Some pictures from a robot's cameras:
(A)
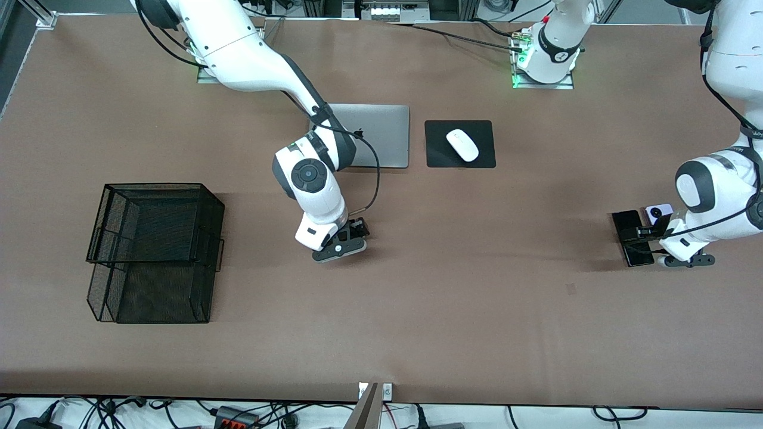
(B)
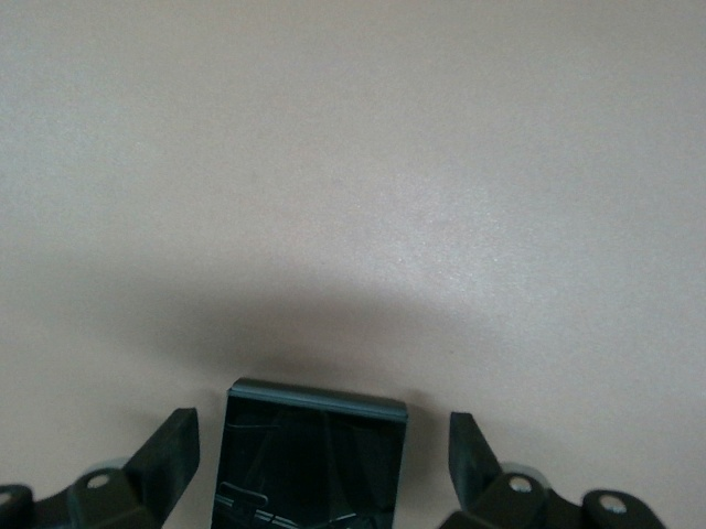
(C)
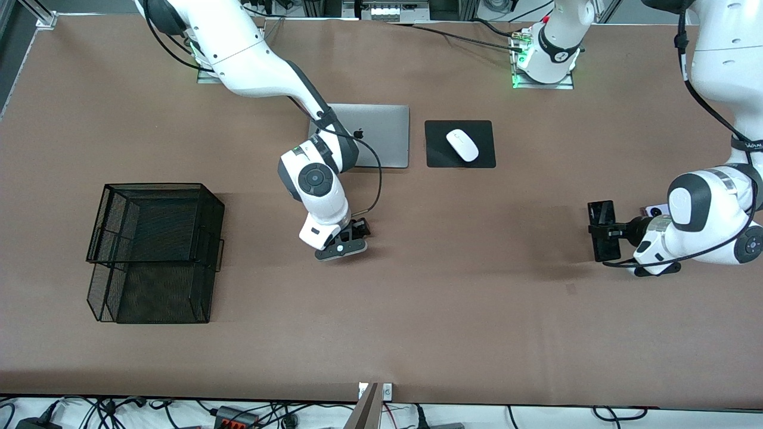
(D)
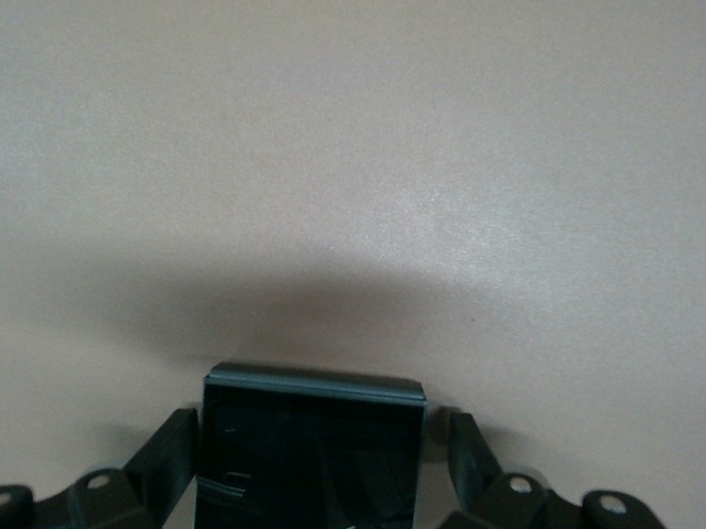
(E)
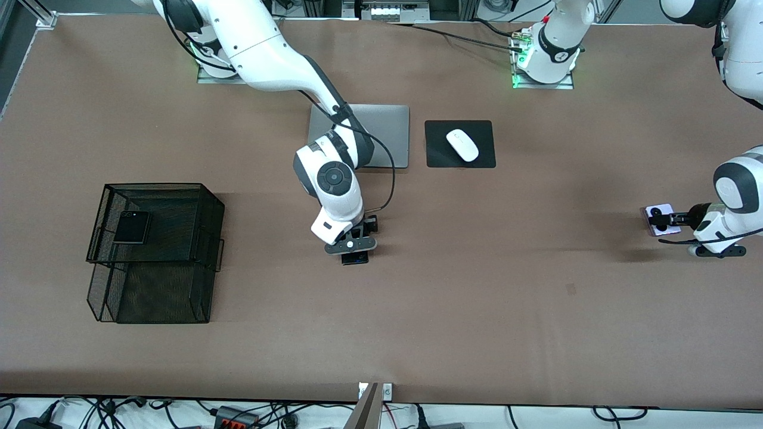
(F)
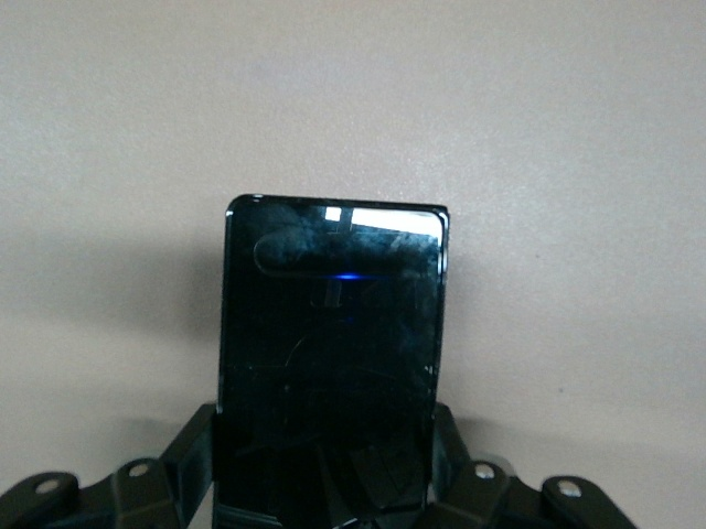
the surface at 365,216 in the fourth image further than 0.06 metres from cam Yes.
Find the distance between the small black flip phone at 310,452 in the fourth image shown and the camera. Close to 0.135 metres.
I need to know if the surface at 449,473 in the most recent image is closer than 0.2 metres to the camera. Yes.
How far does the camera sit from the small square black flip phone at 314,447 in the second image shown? About 0.167 metres from the camera.
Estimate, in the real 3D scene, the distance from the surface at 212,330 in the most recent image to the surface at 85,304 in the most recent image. Straight line: 0.046 metres.
